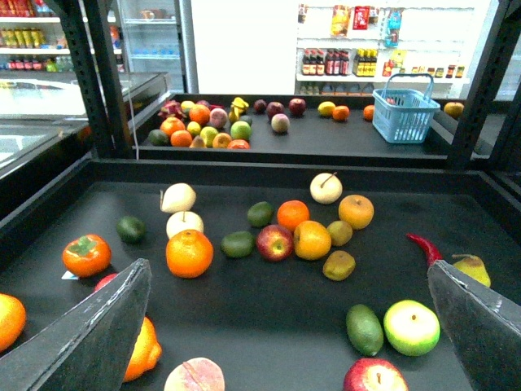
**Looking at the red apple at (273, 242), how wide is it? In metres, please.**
0.078 metres

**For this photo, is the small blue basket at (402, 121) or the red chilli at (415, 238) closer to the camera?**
the red chilli

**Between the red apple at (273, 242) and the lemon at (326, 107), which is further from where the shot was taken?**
the lemon

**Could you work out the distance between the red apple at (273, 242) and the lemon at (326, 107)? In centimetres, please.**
124.1 centimetres

